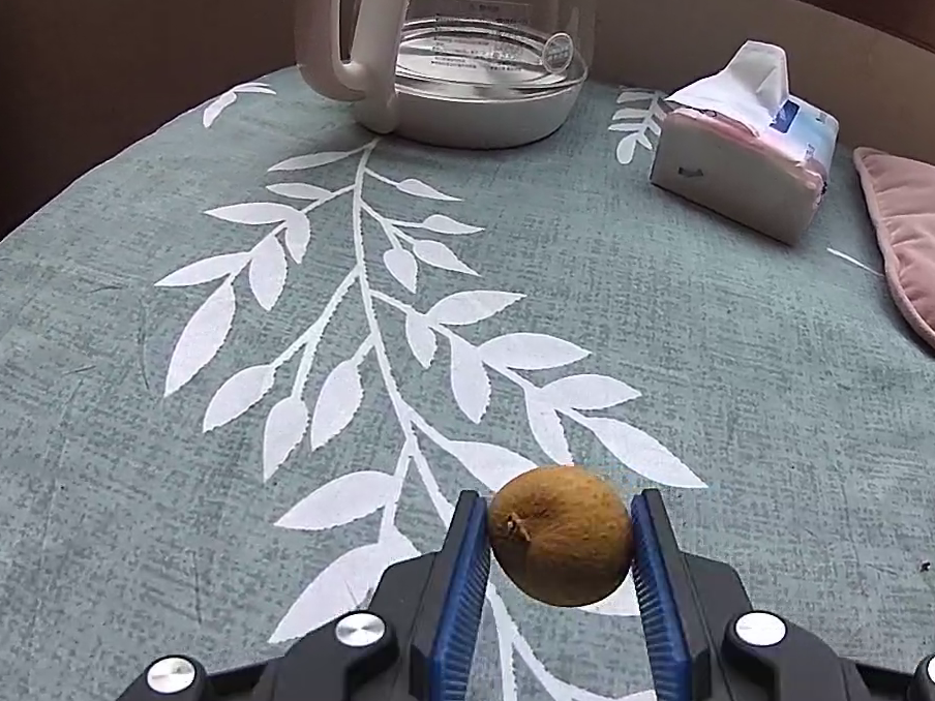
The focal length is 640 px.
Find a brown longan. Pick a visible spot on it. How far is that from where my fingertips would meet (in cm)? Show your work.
Where the fingertips would meet: pixel (558, 512), depth ~ 13.1 cm
Brown longan: pixel (562, 536), depth ~ 10.9 cm
Forward = object depth - fingertip depth = 10.9 - 13.1 = -2.2 cm
Right of the fingertips ~ 0.1 cm
Down from the fingertips ~ -0.1 cm
Total distance = sqrt(forward**2 + right**2 + down**2) = sqrt((-2.2)**2 + 0.1**2 + (-0.1)**2) = 2.2 cm
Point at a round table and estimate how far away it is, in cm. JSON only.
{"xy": [50, 491], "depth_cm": 13.9}
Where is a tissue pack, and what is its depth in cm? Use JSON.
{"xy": [743, 160], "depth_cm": 31.8}
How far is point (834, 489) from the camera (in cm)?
20.5
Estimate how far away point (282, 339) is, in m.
0.20
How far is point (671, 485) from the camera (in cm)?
19.4
